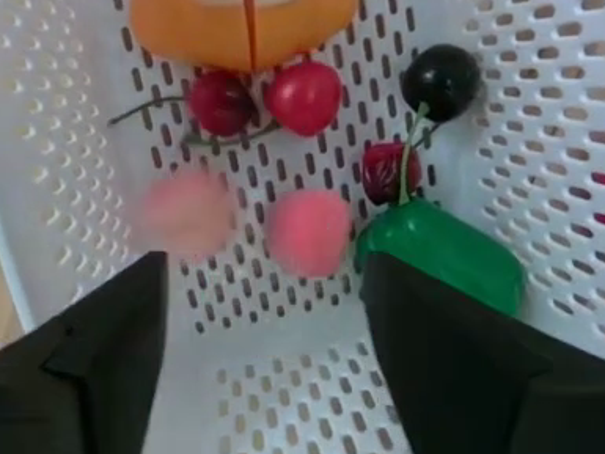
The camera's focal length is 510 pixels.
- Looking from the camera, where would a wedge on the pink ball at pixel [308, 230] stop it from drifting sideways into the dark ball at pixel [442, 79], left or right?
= right
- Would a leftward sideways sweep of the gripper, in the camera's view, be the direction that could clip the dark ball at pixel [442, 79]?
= no
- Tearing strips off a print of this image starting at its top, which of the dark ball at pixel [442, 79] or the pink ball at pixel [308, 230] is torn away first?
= the dark ball
